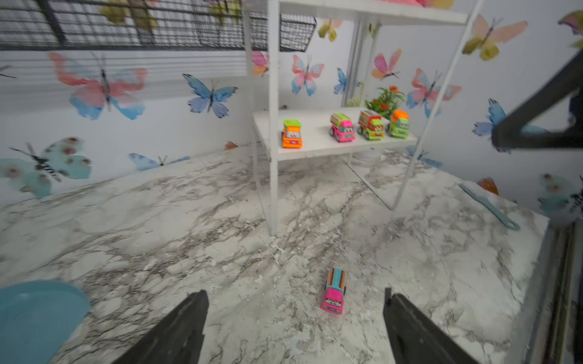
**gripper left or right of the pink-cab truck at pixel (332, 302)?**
left

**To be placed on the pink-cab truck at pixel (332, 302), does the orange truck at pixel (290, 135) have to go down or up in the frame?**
down

